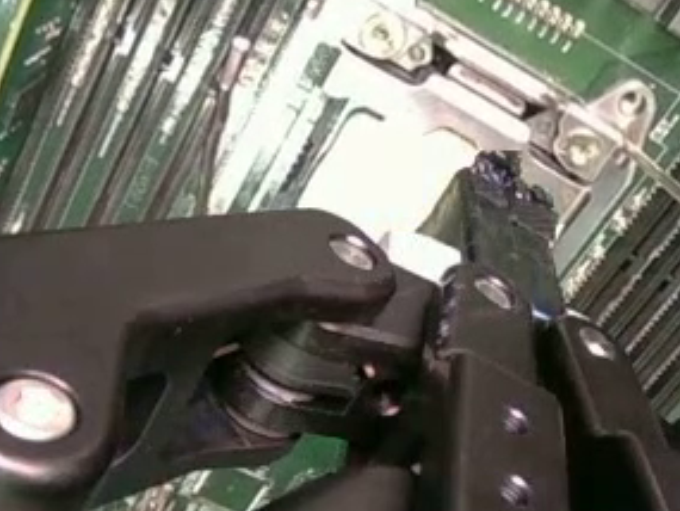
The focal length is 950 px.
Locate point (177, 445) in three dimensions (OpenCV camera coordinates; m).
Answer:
(-0.018, 0.021, 0.105)

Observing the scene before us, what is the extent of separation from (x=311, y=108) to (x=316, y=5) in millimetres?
21

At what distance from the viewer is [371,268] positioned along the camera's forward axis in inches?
4.46

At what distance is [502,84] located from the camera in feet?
0.60

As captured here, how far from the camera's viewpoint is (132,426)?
0.10m

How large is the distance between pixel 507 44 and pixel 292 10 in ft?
0.14

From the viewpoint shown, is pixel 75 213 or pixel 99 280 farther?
pixel 75 213

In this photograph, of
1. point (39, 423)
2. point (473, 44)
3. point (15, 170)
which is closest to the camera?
point (39, 423)

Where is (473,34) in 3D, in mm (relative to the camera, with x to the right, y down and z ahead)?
(27, -44, 186)

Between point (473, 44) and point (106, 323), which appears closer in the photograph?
point (106, 323)

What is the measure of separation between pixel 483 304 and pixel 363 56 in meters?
0.08

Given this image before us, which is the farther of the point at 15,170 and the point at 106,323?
the point at 15,170

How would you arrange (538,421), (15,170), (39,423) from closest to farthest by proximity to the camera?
1. (39,423)
2. (538,421)
3. (15,170)

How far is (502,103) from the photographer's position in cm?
18.7

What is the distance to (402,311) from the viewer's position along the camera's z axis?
0.12m

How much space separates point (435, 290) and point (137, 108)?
9.6 centimetres

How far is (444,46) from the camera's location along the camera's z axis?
0.18 meters

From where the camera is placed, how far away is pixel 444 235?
0.511ft

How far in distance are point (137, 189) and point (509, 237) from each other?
9.4 centimetres

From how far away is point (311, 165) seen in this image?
200 mm

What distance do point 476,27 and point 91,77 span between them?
0.08 metres

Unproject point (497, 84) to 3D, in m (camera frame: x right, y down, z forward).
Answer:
(0.031, -0.033, 0.185)

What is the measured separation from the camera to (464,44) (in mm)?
183
